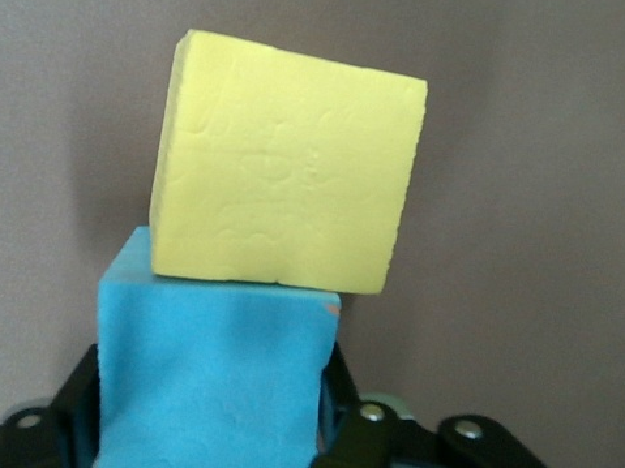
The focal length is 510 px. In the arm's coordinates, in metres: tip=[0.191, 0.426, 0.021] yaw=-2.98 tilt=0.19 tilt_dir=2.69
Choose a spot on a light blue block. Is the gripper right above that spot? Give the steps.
Light blue block: at (214, 391)
Spot straight below the gripper: (214, 361)
Gap right in the picture ≈ -0.004 m
Gap up in the picture ≈ 0.013 m (measured parallel to the ground, though from here the point appears below the landing spot)
Picture right, in the arm's axes = (cos(yaw), sin(yaw)) = (cos(-2.98), sin(-2.98)) = (-0.987, -0.161)
Picture up, in the arm's axes = (-sin(yaw), cos(yaw)) = (0.161, -0.987)
Move = gap right × picture right + gap up × picture up = -0.004 × (-0.987, -0.161) + 0.013 × (0.161, -0.987) = (0.006, -0.012) m
Target = tip + move = (0.191, 0.426) + (0.006, -0.012) = (0.197, 0.414) m
Distance to move = √(0.006² + (-0.012)²) = 0.013 m
Lined up (within 0.02 m)? 0.013 < 0.02, so yes
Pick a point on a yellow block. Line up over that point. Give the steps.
Yellow block: at (283, 175)
Spot straight below the gripper: (214, 361)
Gap right in the picture ≈ 0.015 m
Gap up in the picture ≈ 0.067 m
Picture right, in the arm's axes = (cos(yaw), sin(yaw)) = (cos(-2.98), sin(-2.98)) = (-0.987, -0.161)
Picture up, in the arm's axes = (-sin(yaw), cos(yaw)) = (0.161, -0.987)
Move = gap right × picture right + gap up × picture up = 0.015 × (-0.987, -0.161) + 0.067 × (0.161, -0.987) = (-0.004, -0.069) m
Target = tip + move = (0.191, 0.426) + (-0.004, -0.069) = (0.187, 0.357) m
Distance to move = √((-0.004)² + (-0.069)²) = 0.069 m
Lined up before moving (within 0.02 m)? 0.069 ≥ 0.02, so no
